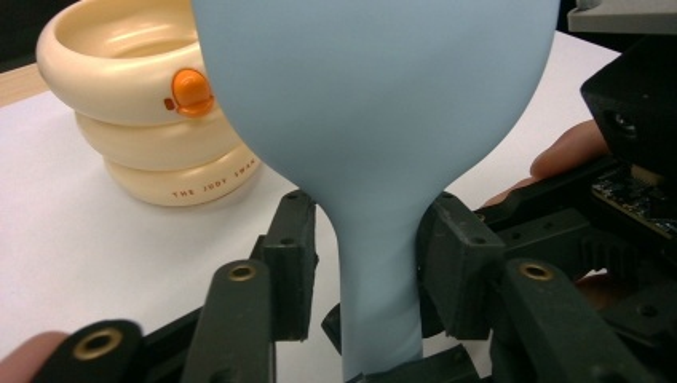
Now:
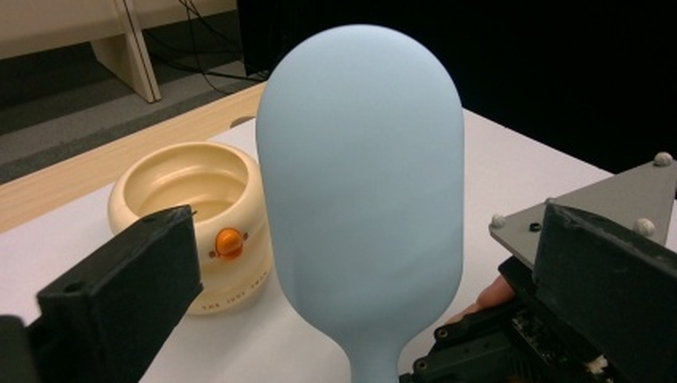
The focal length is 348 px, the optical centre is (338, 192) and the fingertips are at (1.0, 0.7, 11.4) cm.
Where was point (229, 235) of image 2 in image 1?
[190, 77]
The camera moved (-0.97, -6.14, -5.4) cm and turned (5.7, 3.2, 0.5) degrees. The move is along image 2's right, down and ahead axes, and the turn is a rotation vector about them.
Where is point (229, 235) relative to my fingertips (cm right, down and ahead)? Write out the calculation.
Match in image 1: (190, 77)
Lens distortion: small
Without the rotation = (190, 77) rotated by (-5.7, -3.2, -0.5) degrees = (170, 113)
Disparity in y = 113 - 235 = -122 px
Pixels from centre = 113 - 192 = -79 px
Depth = (focal length · move down - pixels from centre · move ahead) / disparity = (348 · (-6.14) - (-79) · (-5.4)) / (-122) = (-2136.72 - 426.6) / (-122) = -2563.32 / (-122) = 21.0 cm
Right of the camera = (x - centre x) · depth / focal length = (229 - 338) · 21.0 / 348 = -6.6 cm
Down from the camera = (y - centre y) · depth / focal length = (235 - 192) · 21.0 / 348 = 2.6 cm
Offset = (right, down, depth) - fingertips = (-6.6, 2.6, 21.0) - (1.0, 0.7, 11.4) = (-7.6, 1.9, 9.6) cm
Would the fingertips close on that exact spot? no
